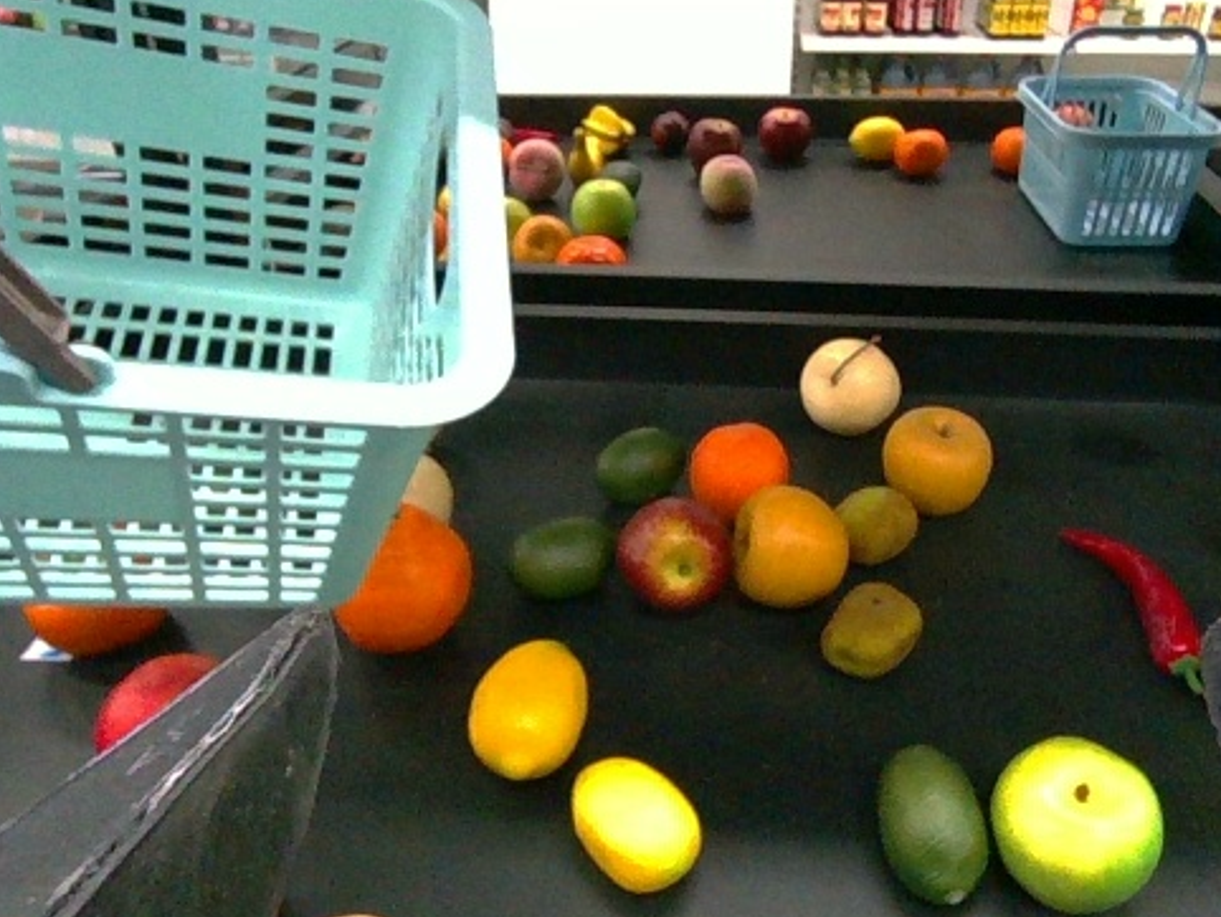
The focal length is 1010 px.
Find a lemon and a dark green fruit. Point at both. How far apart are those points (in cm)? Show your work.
Lemon: at (634, 822), depth ≈ 53.0 cm
Dark green fruit: at (933, 822), depth ≈ 52.4 cm
Offset across the image ≈ 15.6 cm
Depth offset = 53.0 - 52.4 = 0.6 cm
Total distance = √(offset across the image² + depth offset²) = √(15.6² + 0.6²) = 15.6 cm
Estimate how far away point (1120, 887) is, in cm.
50.3
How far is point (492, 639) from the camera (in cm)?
69.3
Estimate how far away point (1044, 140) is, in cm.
141.6
